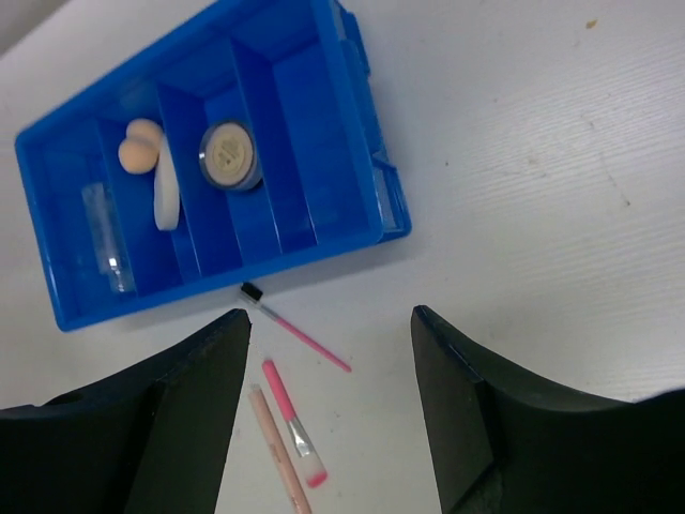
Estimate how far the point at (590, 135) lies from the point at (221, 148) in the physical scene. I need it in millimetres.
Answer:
288
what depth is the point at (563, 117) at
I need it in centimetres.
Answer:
28.9
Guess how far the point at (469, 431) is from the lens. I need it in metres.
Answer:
0.082
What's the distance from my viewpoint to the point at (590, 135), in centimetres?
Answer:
28.3
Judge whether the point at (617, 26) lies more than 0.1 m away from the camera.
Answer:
Yes
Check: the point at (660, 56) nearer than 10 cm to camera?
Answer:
No
